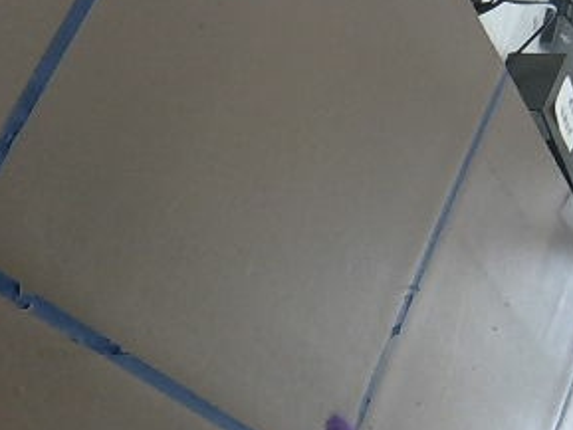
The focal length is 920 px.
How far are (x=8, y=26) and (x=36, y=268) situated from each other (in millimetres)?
121

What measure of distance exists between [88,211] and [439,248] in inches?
15.07

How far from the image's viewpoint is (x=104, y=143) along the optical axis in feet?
1.62

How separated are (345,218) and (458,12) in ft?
0.70

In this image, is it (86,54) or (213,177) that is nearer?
(86,54)

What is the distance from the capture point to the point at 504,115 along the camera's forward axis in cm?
85.3

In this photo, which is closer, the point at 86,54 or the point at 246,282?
the point at 86,54

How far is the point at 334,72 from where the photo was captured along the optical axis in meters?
0.64

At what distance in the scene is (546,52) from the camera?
1092 millimetres

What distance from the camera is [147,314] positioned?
0.54 m

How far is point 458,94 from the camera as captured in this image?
78.2cm

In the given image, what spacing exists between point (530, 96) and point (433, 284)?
1.056 ft

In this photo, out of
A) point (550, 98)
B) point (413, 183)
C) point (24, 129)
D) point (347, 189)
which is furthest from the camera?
point (550, 98)

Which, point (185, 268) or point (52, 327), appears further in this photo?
point (185, 268)

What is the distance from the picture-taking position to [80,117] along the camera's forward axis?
481 millimetres

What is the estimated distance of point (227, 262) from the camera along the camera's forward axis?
0.58 metres

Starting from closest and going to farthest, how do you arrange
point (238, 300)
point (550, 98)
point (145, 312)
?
point (145, 312) < point (238, 300) < point (550, 98)

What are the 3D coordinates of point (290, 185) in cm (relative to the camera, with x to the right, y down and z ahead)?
(0.3, -2.0, 62.3)

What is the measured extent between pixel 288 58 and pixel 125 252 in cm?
17.6

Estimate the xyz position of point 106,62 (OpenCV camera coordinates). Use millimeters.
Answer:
(-95, -81, 489)

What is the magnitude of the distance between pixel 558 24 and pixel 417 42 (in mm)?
455

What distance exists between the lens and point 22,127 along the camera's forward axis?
1.490 ft

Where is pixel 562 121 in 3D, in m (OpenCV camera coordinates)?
(0.309, -0.104, 1.039)
